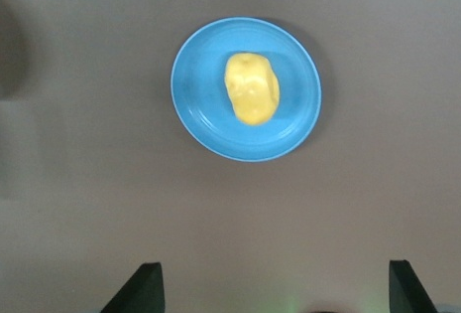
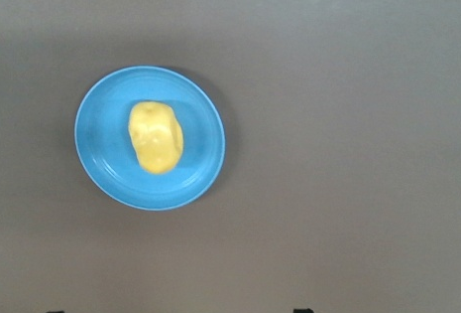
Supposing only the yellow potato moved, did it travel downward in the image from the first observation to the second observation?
yes
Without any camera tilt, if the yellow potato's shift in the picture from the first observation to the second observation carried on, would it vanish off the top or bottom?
bottom
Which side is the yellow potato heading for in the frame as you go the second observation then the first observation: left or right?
right
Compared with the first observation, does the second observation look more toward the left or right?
right
